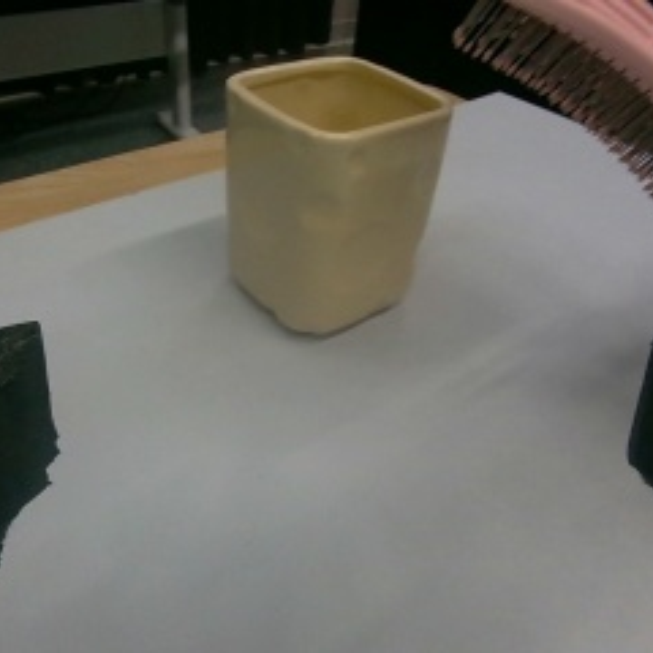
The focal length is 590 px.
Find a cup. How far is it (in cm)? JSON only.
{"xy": [344, 238], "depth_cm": 25.9}
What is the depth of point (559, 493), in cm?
24.4
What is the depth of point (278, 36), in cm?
228.6
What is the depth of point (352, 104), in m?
0.31
